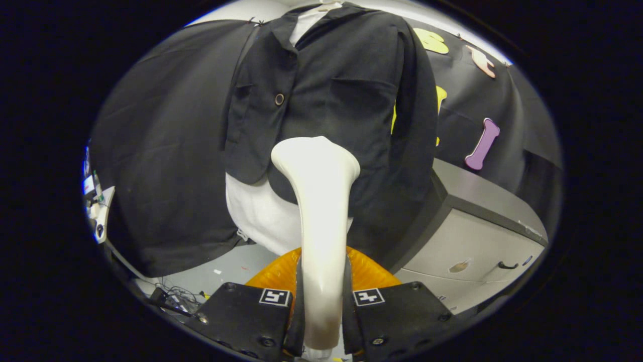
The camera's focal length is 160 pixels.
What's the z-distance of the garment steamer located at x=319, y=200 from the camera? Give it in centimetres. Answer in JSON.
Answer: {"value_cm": 13.2}
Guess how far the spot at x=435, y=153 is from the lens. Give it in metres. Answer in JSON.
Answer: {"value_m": 0.585}
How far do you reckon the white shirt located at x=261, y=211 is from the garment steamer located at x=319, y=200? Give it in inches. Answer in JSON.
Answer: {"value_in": 9.1}
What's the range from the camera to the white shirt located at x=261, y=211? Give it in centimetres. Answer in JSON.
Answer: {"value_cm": 31.5}
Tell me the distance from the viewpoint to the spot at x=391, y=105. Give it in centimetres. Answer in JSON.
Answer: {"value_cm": 20.7}
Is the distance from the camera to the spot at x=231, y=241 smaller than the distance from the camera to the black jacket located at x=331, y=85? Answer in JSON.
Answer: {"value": false}
